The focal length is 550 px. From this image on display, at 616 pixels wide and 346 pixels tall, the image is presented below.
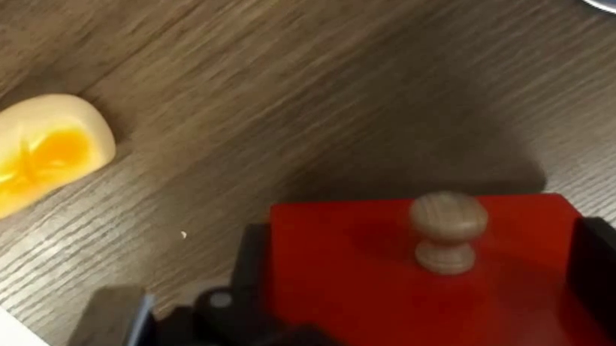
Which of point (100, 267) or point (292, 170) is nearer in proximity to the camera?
point (292, 170)

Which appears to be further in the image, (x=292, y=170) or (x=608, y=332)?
(x=292, y=170)

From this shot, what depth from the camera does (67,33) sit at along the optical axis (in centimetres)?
21.0

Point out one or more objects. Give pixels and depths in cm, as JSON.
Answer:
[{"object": "round wooden knob", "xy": [447, 230], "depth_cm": 16.2}]

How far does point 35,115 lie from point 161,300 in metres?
0.101

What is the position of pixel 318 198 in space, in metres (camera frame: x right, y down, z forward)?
(0.004, 0.011, 0.233)

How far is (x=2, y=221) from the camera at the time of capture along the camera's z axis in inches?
9.55

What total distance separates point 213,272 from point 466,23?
0.150 m

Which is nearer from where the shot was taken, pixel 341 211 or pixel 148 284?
pixel 341 211

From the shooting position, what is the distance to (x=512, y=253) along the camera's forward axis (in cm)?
17.4

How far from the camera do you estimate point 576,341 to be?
0.137m

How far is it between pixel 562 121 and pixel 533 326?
0.102 metres

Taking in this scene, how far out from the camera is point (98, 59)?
213 millimetres

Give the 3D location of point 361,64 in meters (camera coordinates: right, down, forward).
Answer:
(0.020, -0.041, 0.209)

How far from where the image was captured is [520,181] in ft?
0.738

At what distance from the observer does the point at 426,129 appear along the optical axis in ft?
0.714

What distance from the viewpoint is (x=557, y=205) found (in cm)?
20.0

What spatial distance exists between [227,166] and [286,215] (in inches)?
1.49
